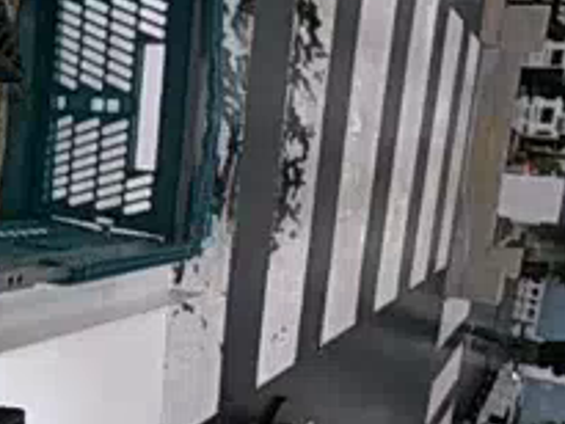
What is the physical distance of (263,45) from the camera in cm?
228.8

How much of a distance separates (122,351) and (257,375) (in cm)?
215.3

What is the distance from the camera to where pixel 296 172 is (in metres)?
2.719

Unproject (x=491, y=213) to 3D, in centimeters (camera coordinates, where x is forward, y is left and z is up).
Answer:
(740.4, -252.0, -2.7)

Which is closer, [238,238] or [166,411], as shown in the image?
[166,411]

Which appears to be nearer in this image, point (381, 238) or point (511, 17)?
point (381, 238)

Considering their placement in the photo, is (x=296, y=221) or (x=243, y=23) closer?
(x=243, y=23)

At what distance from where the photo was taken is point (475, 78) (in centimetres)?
610.8

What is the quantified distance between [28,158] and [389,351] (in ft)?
14.911

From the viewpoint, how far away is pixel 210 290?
2188 mm

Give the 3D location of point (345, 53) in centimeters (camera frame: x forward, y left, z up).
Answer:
(301.1, -30.6, 77.7)

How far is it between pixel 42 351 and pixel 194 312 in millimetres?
1639

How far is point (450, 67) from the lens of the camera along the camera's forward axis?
16.577ft

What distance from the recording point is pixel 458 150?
592.9 cm

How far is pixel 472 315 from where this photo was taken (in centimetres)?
897.0

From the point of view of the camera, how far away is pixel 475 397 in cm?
1040.7

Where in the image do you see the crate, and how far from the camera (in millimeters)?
(194, 94), 411 millimeters

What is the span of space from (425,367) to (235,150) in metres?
4.643
